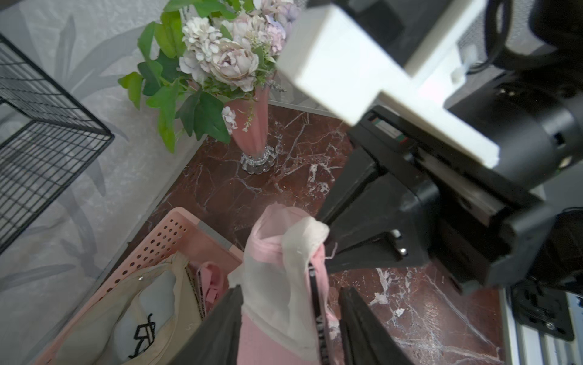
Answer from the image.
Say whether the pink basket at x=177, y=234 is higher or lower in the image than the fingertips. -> Higher.
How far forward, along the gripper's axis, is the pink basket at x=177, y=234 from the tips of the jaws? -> 267 millimeters.
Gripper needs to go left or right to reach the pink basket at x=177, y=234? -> Left.
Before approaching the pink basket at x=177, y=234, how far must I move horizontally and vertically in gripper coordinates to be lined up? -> 233 millimeters left, 193 millimeters down.
